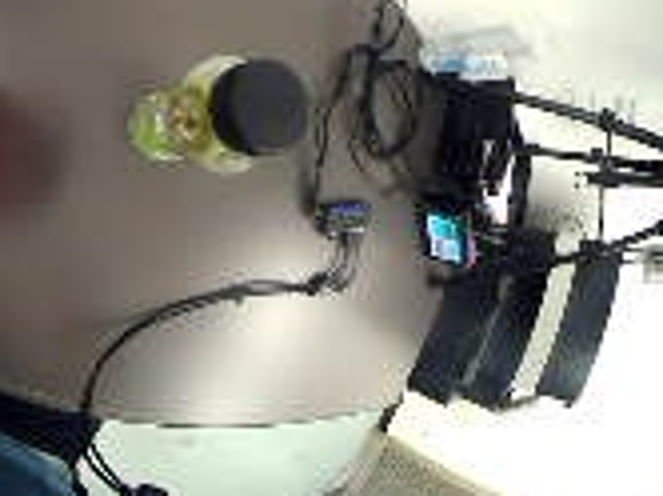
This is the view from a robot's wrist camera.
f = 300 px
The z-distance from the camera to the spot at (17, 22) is 10.6 centimetres.
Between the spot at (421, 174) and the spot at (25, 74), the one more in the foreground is the spot at (25, 74).
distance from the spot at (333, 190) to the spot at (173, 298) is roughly 25.0 centimetres
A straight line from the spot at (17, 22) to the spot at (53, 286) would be 23.5 centimetres long.
